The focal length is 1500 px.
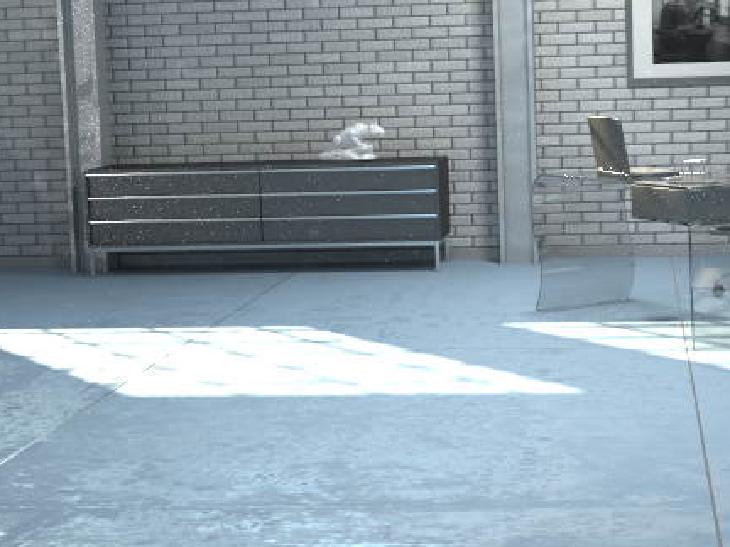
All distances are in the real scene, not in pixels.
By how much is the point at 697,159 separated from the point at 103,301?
3765mm

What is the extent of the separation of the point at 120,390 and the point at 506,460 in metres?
1.99

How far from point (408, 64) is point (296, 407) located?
430 cm

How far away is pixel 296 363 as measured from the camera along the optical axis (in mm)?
6627

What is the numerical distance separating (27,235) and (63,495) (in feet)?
18.8

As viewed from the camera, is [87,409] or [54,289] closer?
[87,409]

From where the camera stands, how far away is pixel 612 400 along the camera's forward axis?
18.5ft

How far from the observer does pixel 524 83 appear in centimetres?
931

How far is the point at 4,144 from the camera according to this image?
10201 mm

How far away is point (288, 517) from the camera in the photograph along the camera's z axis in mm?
4412

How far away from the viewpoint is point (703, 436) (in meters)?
5.06

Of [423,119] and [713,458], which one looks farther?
[423,119]

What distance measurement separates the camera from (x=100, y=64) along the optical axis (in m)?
9.78

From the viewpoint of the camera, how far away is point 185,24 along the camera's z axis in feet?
32.4

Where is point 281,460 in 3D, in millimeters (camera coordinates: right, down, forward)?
(-274, 617, 5045)

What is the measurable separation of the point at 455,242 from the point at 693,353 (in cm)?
346

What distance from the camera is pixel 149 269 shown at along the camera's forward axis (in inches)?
391

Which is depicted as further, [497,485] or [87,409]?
[87,409]

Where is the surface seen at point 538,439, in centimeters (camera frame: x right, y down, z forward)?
(59, 57, 513)

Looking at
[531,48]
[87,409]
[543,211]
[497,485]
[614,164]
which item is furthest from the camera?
[531,48]

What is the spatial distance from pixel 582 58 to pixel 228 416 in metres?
4.59

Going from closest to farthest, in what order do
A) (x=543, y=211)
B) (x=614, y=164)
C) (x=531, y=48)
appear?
(x=614, y=164) → (x=543, y=211) → (x=531, y=48)

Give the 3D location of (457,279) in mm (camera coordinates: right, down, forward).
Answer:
(549, 34, 8905)
